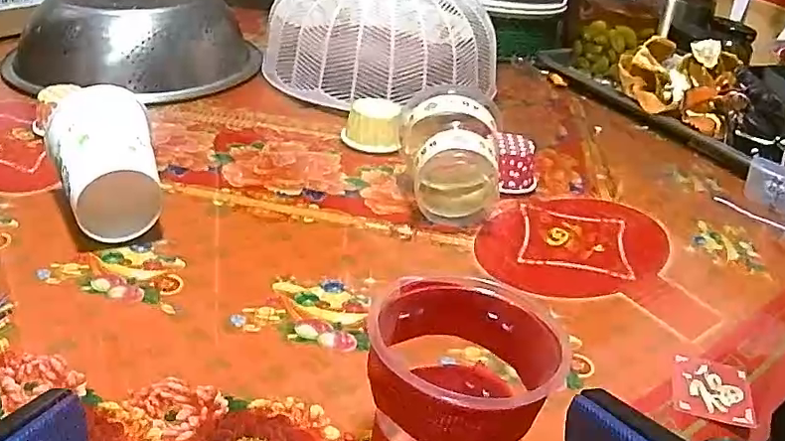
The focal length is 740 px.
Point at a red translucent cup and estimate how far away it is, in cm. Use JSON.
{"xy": [460, 397], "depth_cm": 23.1}
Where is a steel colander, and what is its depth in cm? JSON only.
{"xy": [132, 40], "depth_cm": 60.2}
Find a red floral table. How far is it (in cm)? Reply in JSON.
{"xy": [227, 298], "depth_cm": 38.4}
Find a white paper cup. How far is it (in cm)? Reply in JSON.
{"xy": [107, 164], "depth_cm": 38.7}
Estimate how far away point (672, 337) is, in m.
0.388
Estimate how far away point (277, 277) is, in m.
0.405
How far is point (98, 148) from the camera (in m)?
0.395
